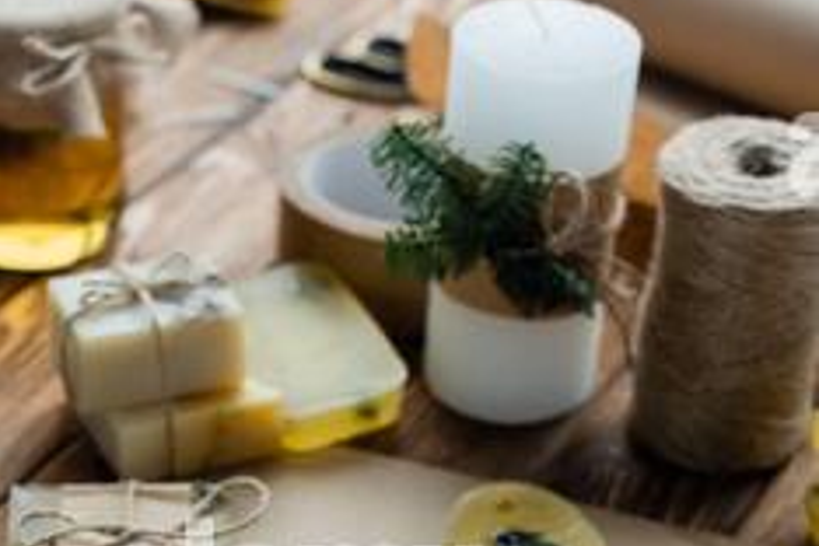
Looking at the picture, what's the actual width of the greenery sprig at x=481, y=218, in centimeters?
My estimate is 5.5 cm.
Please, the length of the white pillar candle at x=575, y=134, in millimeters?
That's around 141 mm.
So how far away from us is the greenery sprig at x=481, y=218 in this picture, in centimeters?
Somewhere near 111.3 cm.
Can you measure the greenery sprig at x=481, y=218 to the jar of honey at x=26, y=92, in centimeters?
That's roughly 16.4 cm.
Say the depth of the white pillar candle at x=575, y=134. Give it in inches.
It's roughly 43.7 in from the lens.
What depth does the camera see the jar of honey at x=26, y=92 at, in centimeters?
114.4 cm.
